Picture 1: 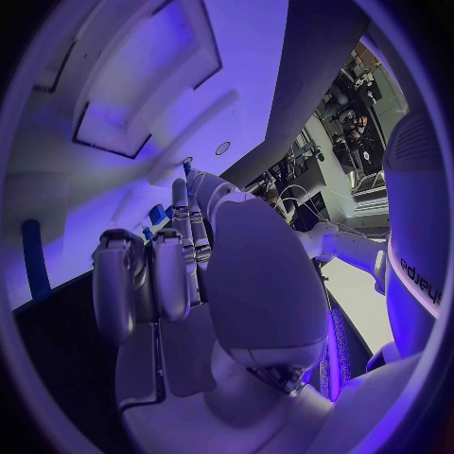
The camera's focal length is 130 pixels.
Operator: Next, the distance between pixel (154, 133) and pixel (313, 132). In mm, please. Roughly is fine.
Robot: 3190 millimeters
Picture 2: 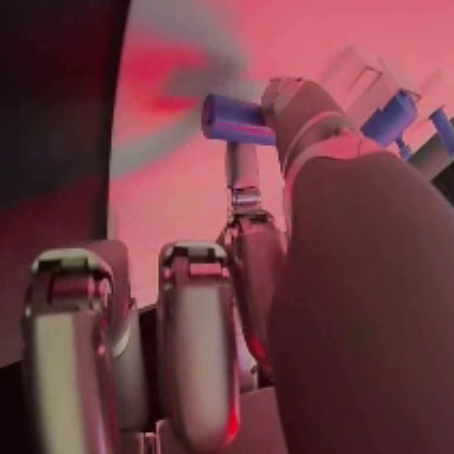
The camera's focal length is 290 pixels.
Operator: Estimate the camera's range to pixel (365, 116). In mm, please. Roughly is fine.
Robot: 161 millimeters
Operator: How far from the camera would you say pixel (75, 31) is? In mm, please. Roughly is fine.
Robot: 82 millimeters
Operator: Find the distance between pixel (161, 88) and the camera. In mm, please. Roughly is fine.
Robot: 113 millimeters
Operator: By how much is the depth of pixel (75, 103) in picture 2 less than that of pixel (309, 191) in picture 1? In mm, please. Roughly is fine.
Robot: 1148 millimeters
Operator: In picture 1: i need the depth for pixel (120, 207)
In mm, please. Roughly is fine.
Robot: 118 millimeters
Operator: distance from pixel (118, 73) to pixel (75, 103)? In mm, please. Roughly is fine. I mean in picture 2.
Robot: 20 millimeters
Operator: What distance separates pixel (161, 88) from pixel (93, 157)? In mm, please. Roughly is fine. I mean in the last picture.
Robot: 43 millimeters
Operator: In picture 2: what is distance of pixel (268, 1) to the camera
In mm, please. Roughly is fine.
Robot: 96 millimeters
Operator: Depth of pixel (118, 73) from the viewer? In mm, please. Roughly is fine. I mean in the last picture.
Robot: 101 millimeters
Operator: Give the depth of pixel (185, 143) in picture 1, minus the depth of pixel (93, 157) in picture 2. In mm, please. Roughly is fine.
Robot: -26 millimeters
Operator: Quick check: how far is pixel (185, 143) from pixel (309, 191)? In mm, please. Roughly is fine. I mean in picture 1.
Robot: 1563 millimeters
